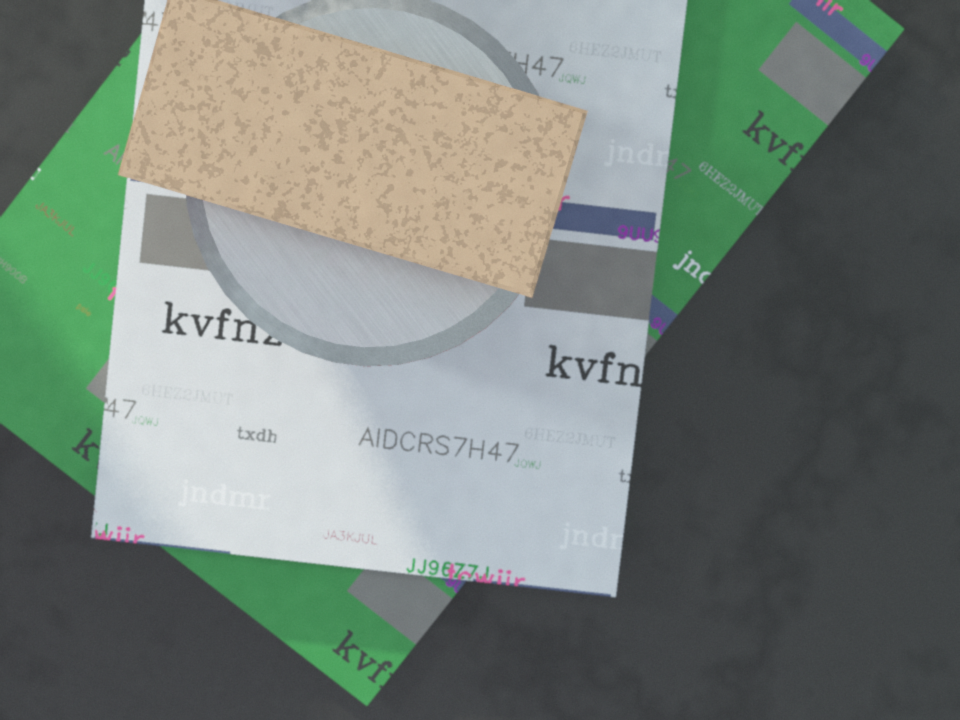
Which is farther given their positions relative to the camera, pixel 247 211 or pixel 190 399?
pixel 190 399

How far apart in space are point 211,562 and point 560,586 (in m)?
0.10

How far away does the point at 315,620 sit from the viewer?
0.45 m

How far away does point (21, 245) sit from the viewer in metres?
0.44

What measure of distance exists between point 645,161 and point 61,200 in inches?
6.21

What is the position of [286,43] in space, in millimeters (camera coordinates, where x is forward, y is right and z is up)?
(286, -34, 55)

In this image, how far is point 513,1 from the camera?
0.42 metres

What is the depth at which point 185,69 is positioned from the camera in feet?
0.94

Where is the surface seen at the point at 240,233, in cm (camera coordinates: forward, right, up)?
(31.9, -4.7, 2.5)

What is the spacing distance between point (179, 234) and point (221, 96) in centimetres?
14.7

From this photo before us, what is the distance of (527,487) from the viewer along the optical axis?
1.421ft

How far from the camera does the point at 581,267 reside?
0.43m

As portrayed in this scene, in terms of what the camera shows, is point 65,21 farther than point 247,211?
Yes

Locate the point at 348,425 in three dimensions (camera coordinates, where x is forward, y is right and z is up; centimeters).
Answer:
(43.2, -3.5, -1.7)

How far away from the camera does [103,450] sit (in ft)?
1.42

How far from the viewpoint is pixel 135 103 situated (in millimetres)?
428

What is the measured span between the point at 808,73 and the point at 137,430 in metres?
0.20

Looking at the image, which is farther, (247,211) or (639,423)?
(639,423)

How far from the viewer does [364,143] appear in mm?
287

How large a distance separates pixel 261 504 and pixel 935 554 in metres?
0.19

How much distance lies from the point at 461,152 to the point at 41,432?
205mm
